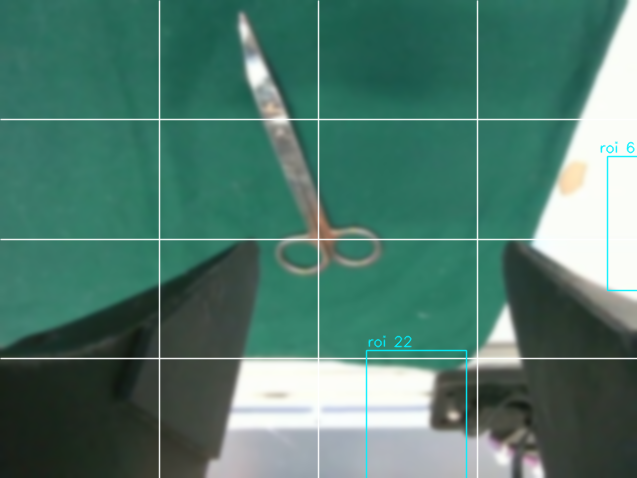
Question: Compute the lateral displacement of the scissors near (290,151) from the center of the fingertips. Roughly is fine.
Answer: Left 39 millimeters.

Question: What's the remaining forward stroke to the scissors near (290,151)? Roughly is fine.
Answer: ~63 millimeters.

